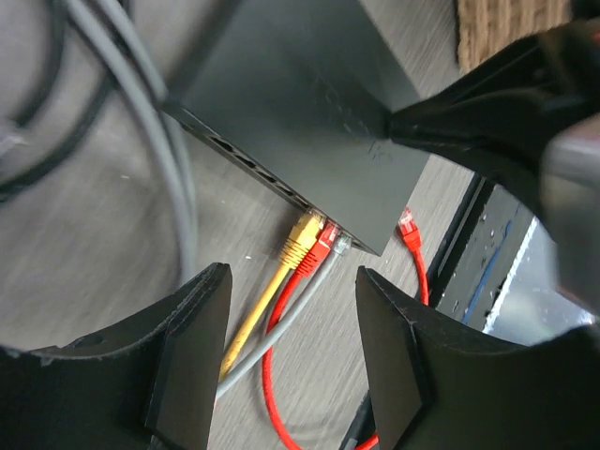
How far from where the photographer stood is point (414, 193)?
0.961 ft

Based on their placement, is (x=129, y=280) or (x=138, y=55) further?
(x=129, y=280)

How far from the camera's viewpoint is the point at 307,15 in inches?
6.53

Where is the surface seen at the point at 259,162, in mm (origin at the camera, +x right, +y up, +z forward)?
(-19, 29, 168)

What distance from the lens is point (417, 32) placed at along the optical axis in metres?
0.26

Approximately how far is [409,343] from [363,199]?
0.15m

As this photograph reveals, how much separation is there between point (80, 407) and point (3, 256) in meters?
0.12

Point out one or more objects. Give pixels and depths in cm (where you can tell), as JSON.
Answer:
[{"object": "red cable", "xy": [268, 376]}, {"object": "yellow plug", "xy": [302, 240], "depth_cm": 20.9}]

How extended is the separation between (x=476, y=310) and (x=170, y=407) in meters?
0.39

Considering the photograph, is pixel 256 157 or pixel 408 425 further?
pixel 256 157

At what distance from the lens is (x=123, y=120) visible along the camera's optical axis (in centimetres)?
15.7

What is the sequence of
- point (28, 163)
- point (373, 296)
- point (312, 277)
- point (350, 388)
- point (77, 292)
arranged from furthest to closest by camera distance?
1. point (350, 388)
2. point (312, 277)
3. point (77, 292)
4. point (28, 163)
5. point (373, 296)

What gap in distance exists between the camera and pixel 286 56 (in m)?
0.16

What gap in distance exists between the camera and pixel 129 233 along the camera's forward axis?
169mm

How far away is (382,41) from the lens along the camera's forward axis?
0.661 feet

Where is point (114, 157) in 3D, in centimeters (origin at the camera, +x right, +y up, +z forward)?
(-8.1, 3.0, 15.8)

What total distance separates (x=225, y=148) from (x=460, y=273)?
28.6 cm

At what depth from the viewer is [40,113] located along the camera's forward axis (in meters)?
0.14
